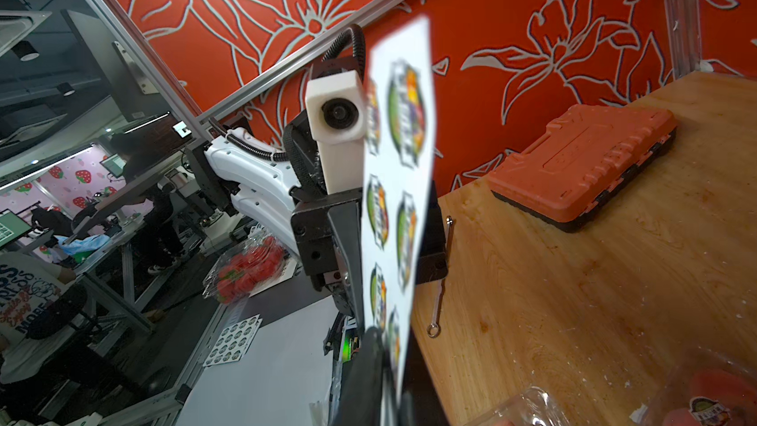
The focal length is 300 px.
Input: Give me the depth of the small metal wrench.
(A) 0.744 m (B) 0.463 m
Output: B
Input: Please say if the small metal wrench is on the left or right of the tool.
(A) right (B) left
Output: A
